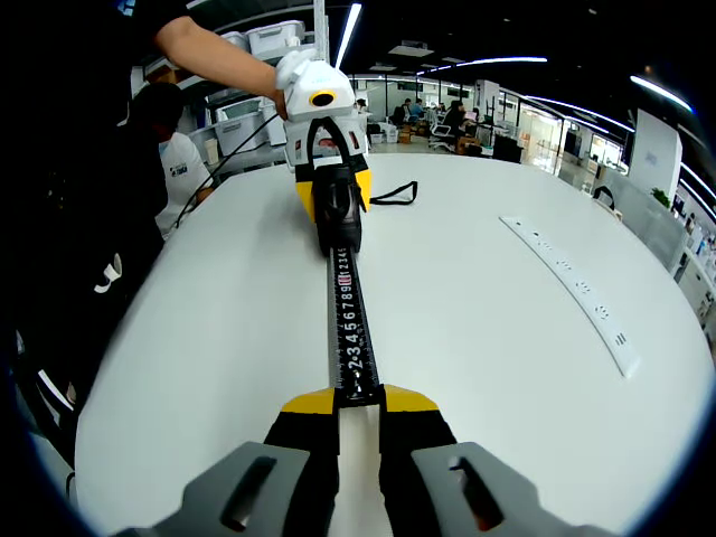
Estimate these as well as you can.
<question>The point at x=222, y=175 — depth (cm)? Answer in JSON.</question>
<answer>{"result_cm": 104.2}</answer>
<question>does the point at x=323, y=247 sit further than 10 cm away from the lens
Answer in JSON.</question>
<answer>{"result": true}</answer>
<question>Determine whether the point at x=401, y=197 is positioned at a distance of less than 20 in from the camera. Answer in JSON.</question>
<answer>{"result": true}</answer>
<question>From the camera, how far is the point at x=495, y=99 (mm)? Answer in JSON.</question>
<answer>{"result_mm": 3757}</answer>
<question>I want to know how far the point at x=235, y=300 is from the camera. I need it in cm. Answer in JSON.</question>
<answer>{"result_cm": 20.4}</answer>
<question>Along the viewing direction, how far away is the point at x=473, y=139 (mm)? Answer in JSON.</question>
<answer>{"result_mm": 3491}</answer>
